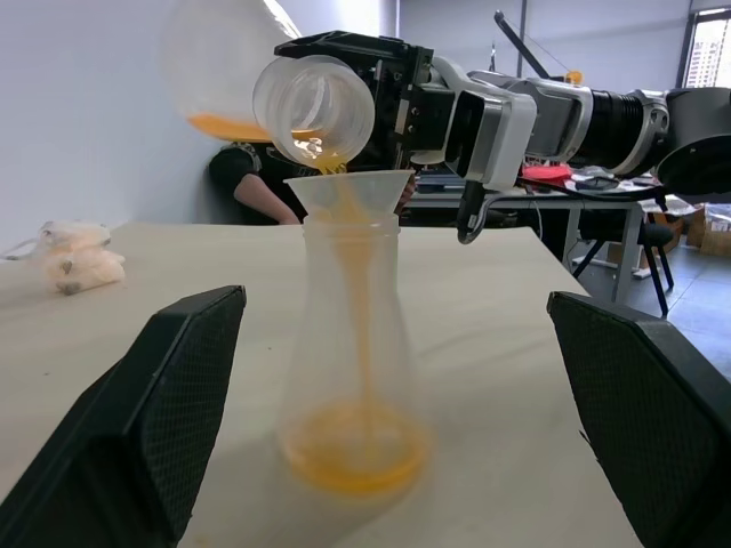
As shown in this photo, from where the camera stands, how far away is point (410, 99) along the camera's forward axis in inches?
7.96

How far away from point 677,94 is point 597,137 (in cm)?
7.0

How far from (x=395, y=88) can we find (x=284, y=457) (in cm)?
19.6

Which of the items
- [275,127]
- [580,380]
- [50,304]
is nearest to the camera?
[580,380]

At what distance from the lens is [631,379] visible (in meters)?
0.071

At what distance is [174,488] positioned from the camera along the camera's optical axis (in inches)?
2.59

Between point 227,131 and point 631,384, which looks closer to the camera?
point 631,384

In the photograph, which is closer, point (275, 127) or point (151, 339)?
point (151, 339)

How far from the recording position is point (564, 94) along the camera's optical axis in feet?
0.921

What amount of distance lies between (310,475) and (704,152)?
12.12 inches

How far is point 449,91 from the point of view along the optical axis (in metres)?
0.205

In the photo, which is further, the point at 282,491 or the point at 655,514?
the point at 282,491

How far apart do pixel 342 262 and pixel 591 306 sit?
0.390ft

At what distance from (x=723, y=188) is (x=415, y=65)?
236 mm

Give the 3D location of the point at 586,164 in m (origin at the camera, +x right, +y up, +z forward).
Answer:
(0.157, 0.079, 0.313)

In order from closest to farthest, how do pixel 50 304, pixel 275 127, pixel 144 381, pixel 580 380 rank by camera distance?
1. pixel 144 381
2. pixel 580 380
3. pixel 275 127
4. pixel 50 304

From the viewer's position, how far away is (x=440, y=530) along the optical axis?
0.655ft

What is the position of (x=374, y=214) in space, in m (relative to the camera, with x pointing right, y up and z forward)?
(0.005, 0.026, 0.183)

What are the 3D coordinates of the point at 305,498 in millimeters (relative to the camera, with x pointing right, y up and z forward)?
(-28, -107, 217)

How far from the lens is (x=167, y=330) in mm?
71

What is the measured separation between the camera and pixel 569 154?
296 mm

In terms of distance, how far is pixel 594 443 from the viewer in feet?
0.280

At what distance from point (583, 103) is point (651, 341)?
263 millimetres
